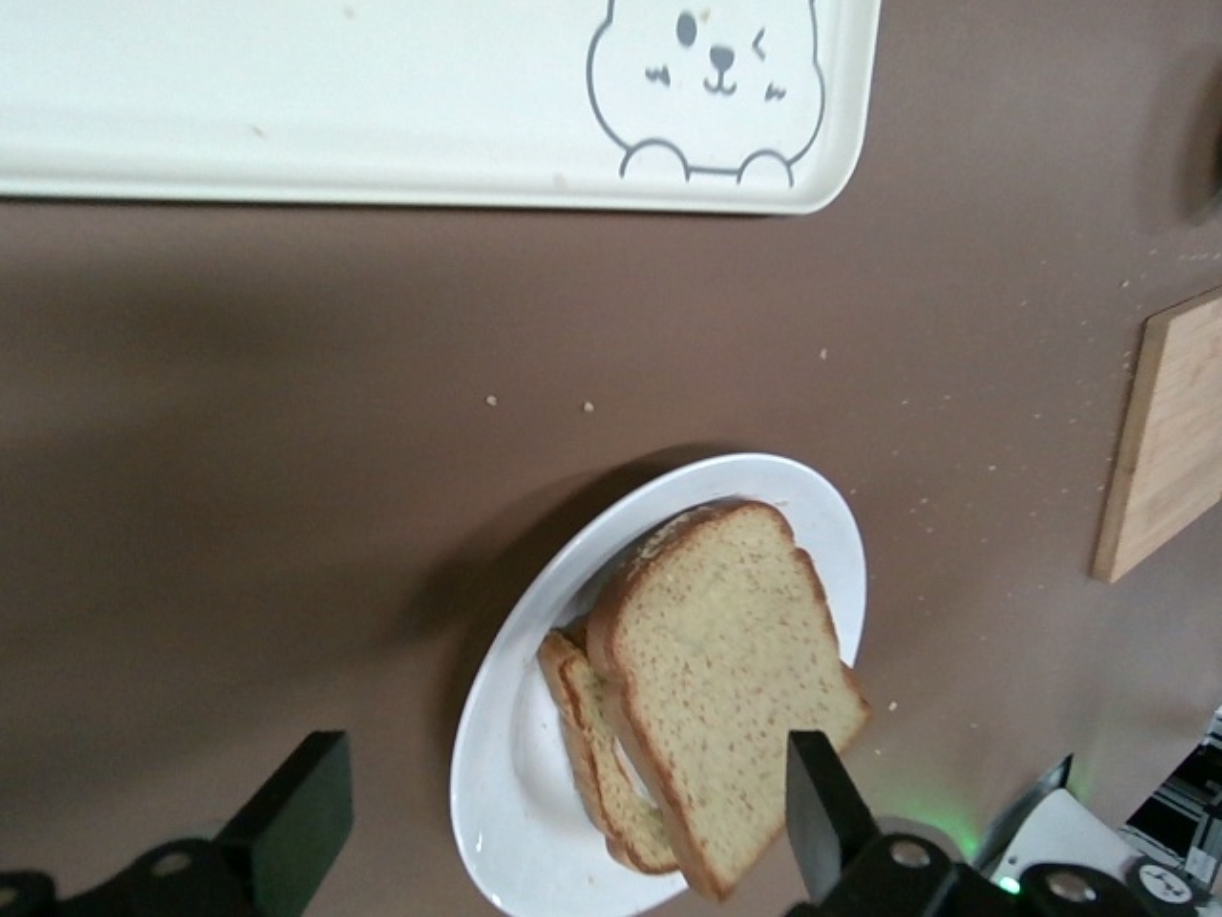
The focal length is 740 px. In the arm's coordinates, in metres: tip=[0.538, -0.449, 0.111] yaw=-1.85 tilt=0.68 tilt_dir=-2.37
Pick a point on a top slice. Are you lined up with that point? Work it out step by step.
Top slice: at (711, 640)
Where the gripper would land if lowered vertically: (389, 542)
Offset right in the image ≈ 0.099 m
Offset up in the image ≈ -0.053 m
Image right, in the arm's axes = (cos(yaw), sin(yaw)) = (cos(-1.85), sin(-1.85)) = (-0.276, -0.961)
Image up, in the arm's axes = (-sin(yaw), cos(yaw)) = (0.961, -0.276)
Move = offset right * image right + offset up * image up = 0.099 * (-0.276, -0.961) + (-0.053) * (0.961, -0.276) = (-0.078, -0.081) m
Goal = tip + move = (0.538, -0.449) + (-0.078, -0.081) = (0.460, -0.530) m
Distance to move = sqrt((-0.078)^2 + (-0.081)^2) = 0.112 m
Lined up (within 0.02 m)? 0.112 >= 0.02, so no
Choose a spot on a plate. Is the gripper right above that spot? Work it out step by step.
Plate: at (531, 851)
Where the gripper would land if lowered vertically: (389, 542)
Offset right in the image ≈ 0.032 m
Offset up in the image ≈ -0.152 m
Image right, in the arm's axes = (cos(yaw), sin(yaw)) = (cos(-1.85), sin(-1.85)) = (-0.276, -0.961)
Image up, in the arm's axes = (-sin(yaw), cos(yaw)) = (0.961, -0.276)
Move = offset right * image right + offset up * image up = 0.032 * (-0.276, -0.961) + (-0.152) * (0.961, -0.276) = (-0.155, 0.011) m
Goal = tip + move = (0.538, -0.449) + (-0.155, 0.011) = (0.383, -0.438) m
Distance to move = sqrt((-0.155)^2 + 0.011^2) = 0.155 m
Lined up (within 0.02 m)? 0.155 >= 0.02, so no
